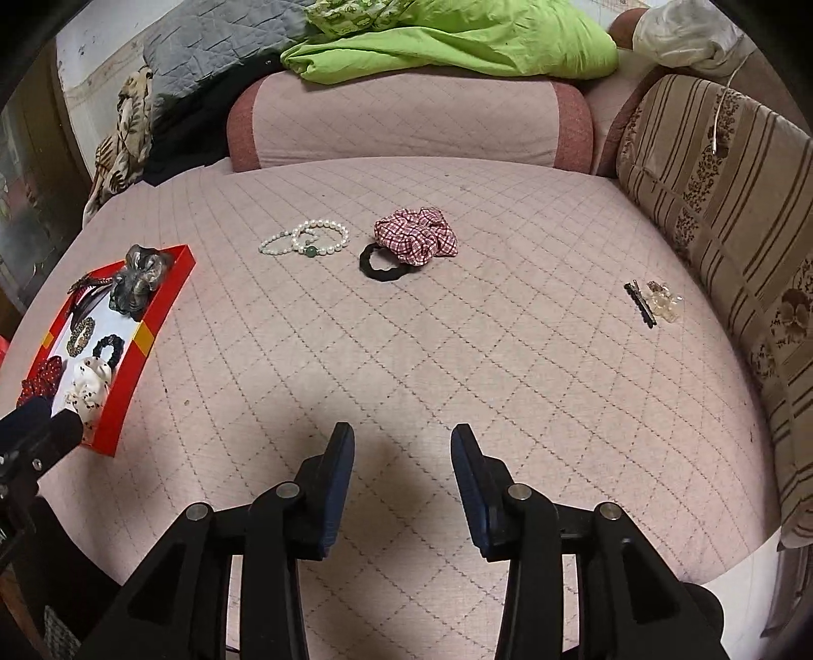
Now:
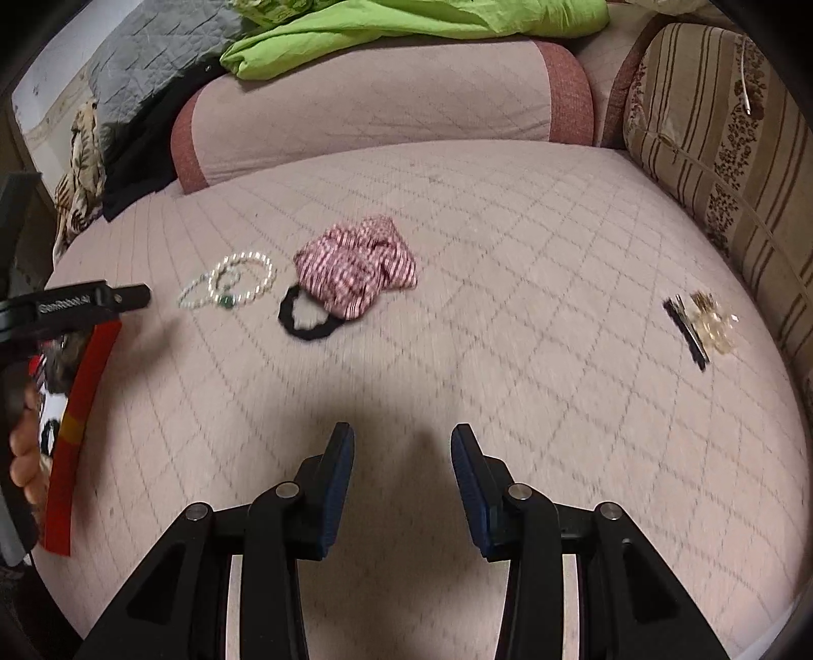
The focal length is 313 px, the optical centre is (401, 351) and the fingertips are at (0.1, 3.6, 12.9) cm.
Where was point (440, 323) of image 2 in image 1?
[473, 278]
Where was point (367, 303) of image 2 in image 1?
[427, 260]
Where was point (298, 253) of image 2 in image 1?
[379, 222]
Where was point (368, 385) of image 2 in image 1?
[428, 308]
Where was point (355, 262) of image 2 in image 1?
[422, 232]
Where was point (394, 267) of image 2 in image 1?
[444, 240]
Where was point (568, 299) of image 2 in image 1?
[555, 274]
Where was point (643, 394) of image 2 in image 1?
[604, 332]
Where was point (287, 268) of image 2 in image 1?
[358, 235]
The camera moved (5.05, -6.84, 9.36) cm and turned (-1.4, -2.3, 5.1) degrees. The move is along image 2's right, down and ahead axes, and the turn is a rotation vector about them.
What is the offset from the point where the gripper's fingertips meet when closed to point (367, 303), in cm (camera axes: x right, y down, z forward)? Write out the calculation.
Same point in image 1: (427, 260)
Lens distortion: small
Corrected for the turn = (427, 260) rotated by (1.4, 2.3, -5.1) degrees = (431, 249)
Disparity in x = 431 − 367 = 64 px
Pixels from centre = 431 − 401 = 30 px
Depth = (focal length × move right − pixels from centre × move ahead) / disparity = (313 × 5.05 − 30 × 9.36) / 64 = (1580.65 − 280.8) / 64 = 1299.85 / 64 = 20.3 cm
Right of the camera = (x − centre x) × depth / focal length = (367 − 401) × 20.3 / 313 = -2.2 cm
Down from the camera = (y − centre y) × depth / focal length = (303 − 351) × 20.3 / 313 = -3.1 cm
From the fingertips = (right, down, depth) − fingertips = (-2.2, -3.1, 20.3) − (0.1, 3.6, 12.9) = (-2.3, -6.7, 7.4) cm
Is that point where the fingertips would close? no
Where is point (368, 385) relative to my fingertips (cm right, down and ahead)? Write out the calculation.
Same point in image 1: (428, 308)
Lens distortion: small
Corrected for the turn = (428, 308) rotated by (1.4, 2.3, -5.1) degrees = (437, 297)
Disparity in y = 297 − 385 = -88 px
Pixels from centre = 297 − 351 = -54 px
Depth = (focal length × move down − pixels from centre × move ahead) / disparity = (313 × (-6.84) − (-54) × 9.36) / (-88) = (-2140.92 − (-505.44)) / (-88) = -1635.48 / (-88) = 18.6 cm
Right of the camera = (x − centre x) × depth / focal length = (368 − 401) × 18.6 / 313 = -2.0 cm
Down from the camera = (y − centre y) × depth / focal length = (385 − 351) × 18.6 / 313 = 2.0 cm
From the fingertips = (right, down, depth) − fingertips = (-2.0, 2.0, 18.6) − (0.1, 3.6, 12.9) = (-2.1, -1.6, 5.7) cm
Is that point where the fingertips would close? no
